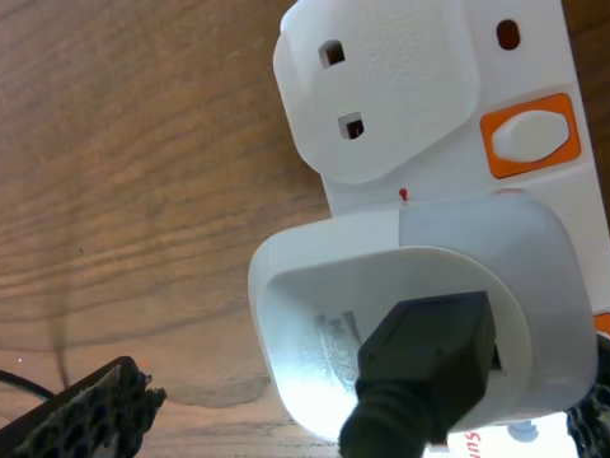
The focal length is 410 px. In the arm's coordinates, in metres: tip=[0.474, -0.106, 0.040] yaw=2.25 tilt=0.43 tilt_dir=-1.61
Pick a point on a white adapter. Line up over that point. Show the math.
White adapter: at (314, 305)
Where the gripper would land: (333, 378)
Gap right in the picture ≈ -0.001 m
Gap up in the picture ≈ 0.020 m
Picture right, in the arm's axes = (cos(yaw), sin(yaw)) = (cos(2.25), sin(2.25)) = (-0.628, 0.778)
Picture up, in the arm's axes = (-sin(yaw), cos(yaw)) = (-0.778, -0.628)
Move = gap right × picture right + gap up × picture up = -0.001 × (-0.628, 0.778) + 0.020 × (-0.778, -0.628) = (-0.015, -0.013) m
Goal = tip + move = (0.474, -0.106) + (-0.015, -0.013) = (0.459, -0.119) m
Distance to move = √((-0.015)² + (-0.013)²) = 0.01985 m
Lined up before the move (within 0.02 m)? 0.01985 < 0.02, so yes
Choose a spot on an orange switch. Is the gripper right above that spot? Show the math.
Orange switch: at (529, 132)
Where the gripper would land: (333, 378)
Gap right in the picture ≈ 0.040 m
Gap up in the picture ≈ 0.056 m
Picture right, in the arm's axes = (cos(yaw), sin(yaw)) = (cos(2.25), sin(2.25)) = (-0.628, 0.778)
Picture up, in the arm's axes = (-sin(yaw), cos(yaw)) = (-0.778, -0.628)
Move = gap right × picture right + gap up × picture up = 0.040 × (-0.628, 0.778) + 0.056 × (-0.778, -0.628) = (-0.069, -0.004) m
Goal = tip + move = (0.474, -0.106) + (-0.069, -0.004) = (0.405, -0.110) m
Distance to move = √((-0.069)² + (-0.004)²) = 0.069 m
Lined up (within 0.02 m)? 0.069 ≥ 0.02, so no
